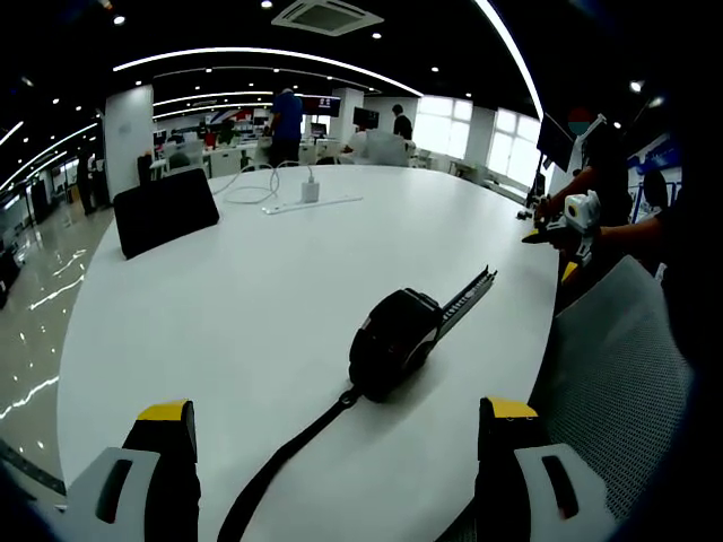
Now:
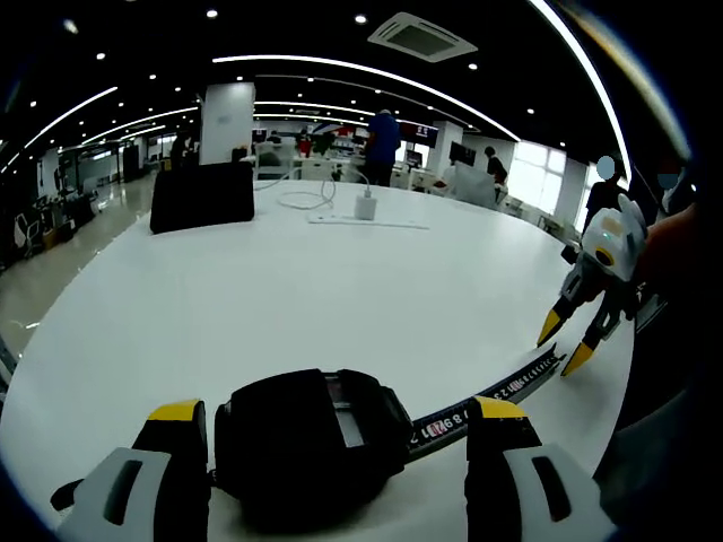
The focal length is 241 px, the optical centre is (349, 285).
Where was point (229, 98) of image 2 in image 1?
[128, 106]
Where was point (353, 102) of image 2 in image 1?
[250, 85]
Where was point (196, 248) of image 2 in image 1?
[187, 260]
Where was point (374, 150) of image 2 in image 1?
[280, 130]
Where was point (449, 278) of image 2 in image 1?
[397, 236]
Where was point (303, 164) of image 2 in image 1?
[211, 157]
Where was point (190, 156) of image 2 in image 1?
[97, 176]
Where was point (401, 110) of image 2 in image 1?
[300, 84]
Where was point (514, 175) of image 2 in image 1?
[419, 128]
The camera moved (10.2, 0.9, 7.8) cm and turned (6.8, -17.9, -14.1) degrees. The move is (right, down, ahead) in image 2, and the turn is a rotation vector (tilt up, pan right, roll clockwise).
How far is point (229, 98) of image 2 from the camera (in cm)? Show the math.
Same point in image 1: (128, 106)
Lens distortion: too large to triangulate
Estimated depth ≈ 337.2 cm
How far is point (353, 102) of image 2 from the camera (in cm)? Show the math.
Same point in image 1: (250, 85)
Lens distortion: too large to triangulate
Estimated depth ≈ 469.2 cm
